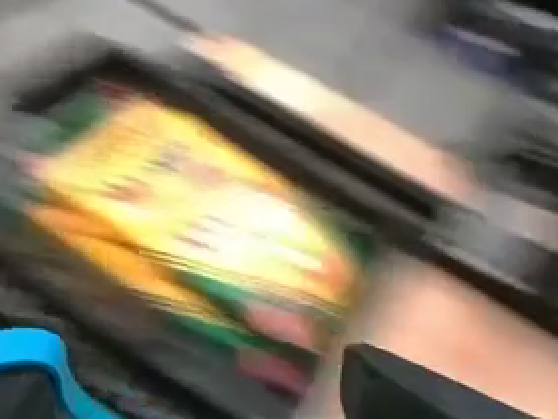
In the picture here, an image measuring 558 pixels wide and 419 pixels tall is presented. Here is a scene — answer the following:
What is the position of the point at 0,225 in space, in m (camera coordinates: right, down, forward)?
(-0.079, 0.004, 0.173)

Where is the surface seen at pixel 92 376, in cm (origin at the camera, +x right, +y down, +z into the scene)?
(-5.3, 4.8, 17.7)

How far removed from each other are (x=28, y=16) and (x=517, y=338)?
202.5cm

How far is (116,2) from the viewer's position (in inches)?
93.46

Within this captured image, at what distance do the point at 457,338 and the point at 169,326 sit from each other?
0.379m

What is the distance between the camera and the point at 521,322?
1.821ft

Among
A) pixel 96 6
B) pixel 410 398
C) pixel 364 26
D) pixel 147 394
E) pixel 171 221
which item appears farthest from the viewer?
pixel 364 26

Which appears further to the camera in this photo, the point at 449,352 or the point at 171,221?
the point at 449,352

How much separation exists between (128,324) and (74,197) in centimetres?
5.7

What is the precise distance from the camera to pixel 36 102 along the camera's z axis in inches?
9.22

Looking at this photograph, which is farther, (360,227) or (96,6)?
(96,6)

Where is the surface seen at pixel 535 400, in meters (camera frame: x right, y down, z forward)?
(0.179, 0.138, 0.497)

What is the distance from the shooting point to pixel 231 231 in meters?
0.222

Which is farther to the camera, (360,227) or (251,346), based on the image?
(360,227)

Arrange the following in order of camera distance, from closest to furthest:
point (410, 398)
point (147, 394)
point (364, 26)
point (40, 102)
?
1. point (410, 398)
2. point (147, 394)
3. point (40, 102)
4. point (364, 26)

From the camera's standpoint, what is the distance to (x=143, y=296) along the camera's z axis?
0.178 meters

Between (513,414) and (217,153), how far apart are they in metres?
0.178

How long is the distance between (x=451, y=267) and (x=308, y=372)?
395 millimetres

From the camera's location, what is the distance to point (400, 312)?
1.661 feet

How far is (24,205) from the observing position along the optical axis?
0.185 meters

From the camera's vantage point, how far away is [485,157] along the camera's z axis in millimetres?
698

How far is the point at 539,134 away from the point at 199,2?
2.429m

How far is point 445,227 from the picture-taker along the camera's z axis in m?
0.583
